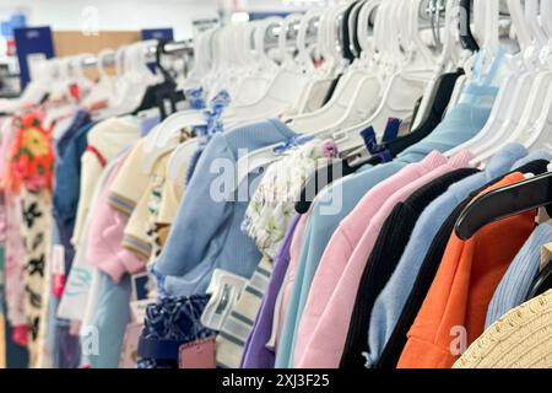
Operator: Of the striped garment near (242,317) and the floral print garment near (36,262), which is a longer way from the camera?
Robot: the floral print garment
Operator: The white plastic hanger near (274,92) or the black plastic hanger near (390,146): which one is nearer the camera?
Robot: the black plastic hanger
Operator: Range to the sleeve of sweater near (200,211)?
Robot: 218.9 cm
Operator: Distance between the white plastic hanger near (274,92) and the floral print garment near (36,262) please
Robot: 112.7 cm
